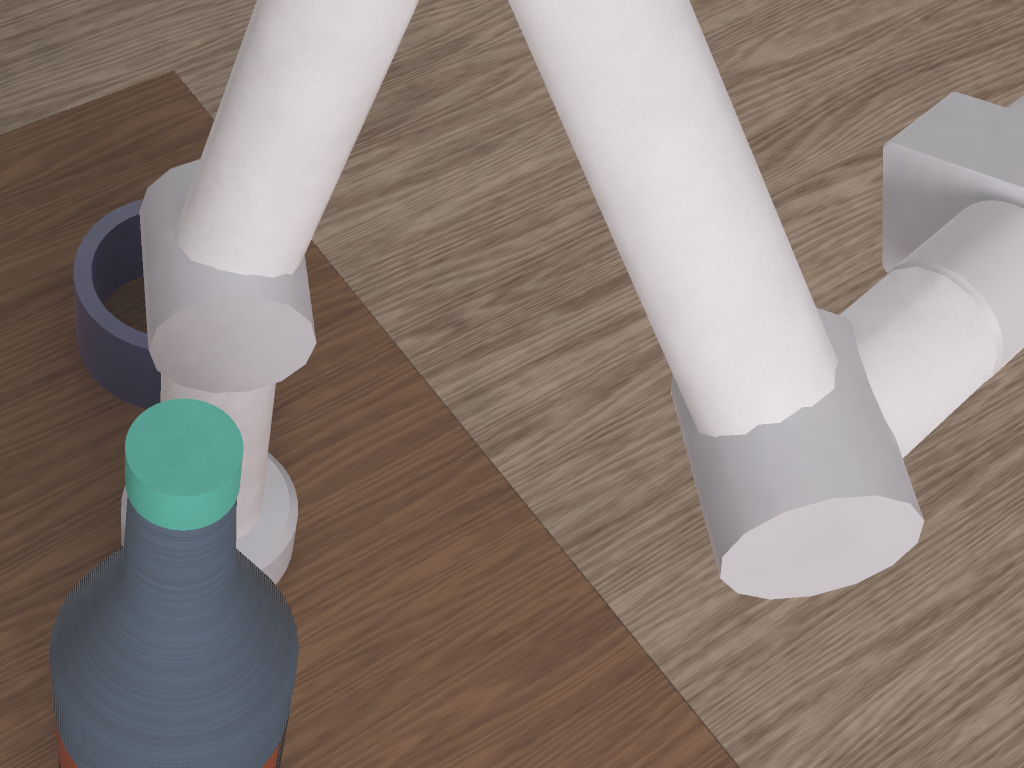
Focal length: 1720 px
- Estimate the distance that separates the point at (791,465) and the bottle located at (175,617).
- 18 centimeters
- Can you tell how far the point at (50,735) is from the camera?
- 70 centimeters
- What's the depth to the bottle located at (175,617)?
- 48 centimeters
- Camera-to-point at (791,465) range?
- 46 centimeters
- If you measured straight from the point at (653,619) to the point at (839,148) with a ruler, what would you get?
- 74 centimeters
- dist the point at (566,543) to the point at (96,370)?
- 101 centimeters
